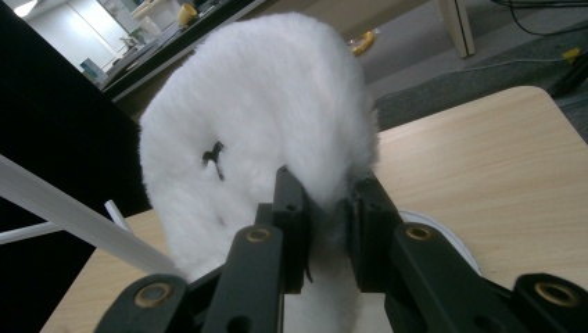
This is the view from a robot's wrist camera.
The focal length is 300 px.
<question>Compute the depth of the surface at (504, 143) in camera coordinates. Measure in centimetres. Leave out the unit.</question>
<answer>27.5</answer>
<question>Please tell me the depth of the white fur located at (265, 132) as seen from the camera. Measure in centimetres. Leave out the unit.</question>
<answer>11.3</answer>
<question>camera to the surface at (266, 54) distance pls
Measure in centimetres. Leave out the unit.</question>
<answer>9.7</answer>
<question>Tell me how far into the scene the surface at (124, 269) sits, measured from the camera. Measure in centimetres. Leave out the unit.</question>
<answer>51.5</answer>
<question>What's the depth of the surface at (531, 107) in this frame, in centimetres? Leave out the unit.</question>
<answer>28.3</answer>
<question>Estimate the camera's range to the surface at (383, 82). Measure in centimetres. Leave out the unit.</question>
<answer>163.0</answer>
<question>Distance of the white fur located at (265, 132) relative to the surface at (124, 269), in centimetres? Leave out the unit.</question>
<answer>52.6</answer>
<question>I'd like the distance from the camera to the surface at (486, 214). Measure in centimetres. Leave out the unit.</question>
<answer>24.4</answer>
